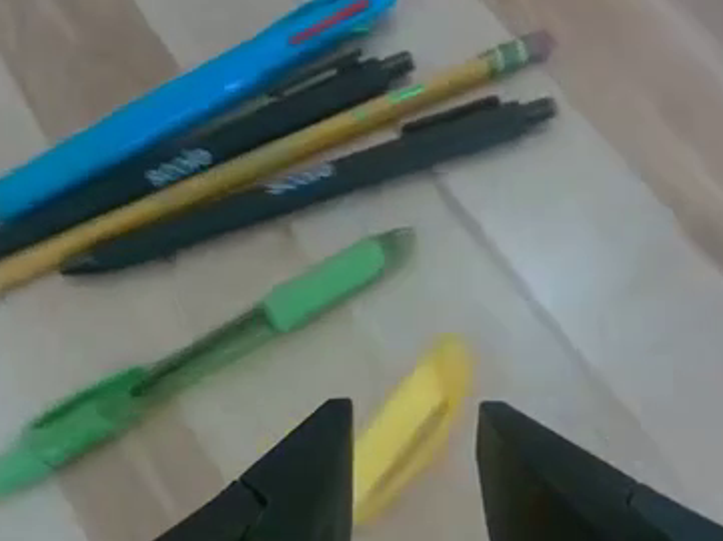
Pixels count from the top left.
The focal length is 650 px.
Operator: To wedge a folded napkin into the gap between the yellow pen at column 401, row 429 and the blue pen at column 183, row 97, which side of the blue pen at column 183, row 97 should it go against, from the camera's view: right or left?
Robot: right
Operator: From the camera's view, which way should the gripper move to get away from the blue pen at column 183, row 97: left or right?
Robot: right
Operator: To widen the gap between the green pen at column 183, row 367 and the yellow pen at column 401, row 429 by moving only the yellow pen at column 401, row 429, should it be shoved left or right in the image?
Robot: right
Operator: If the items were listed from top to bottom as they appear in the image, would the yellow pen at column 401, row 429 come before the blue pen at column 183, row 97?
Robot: no
